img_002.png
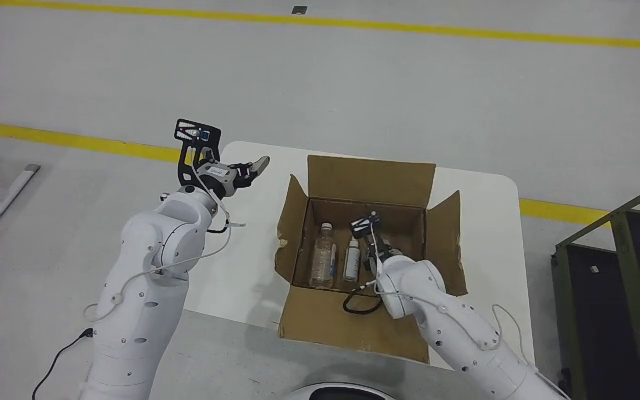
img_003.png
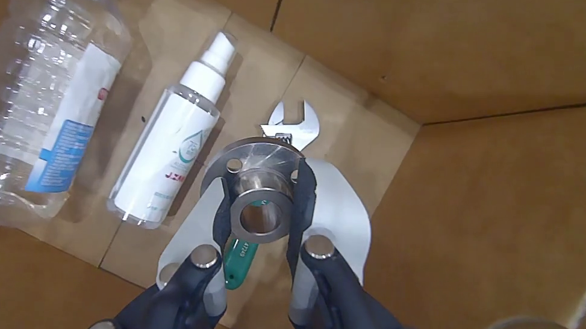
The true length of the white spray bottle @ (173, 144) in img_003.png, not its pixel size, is 13.6 centimeters.
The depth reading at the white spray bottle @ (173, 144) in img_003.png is 18.2 centimeters.
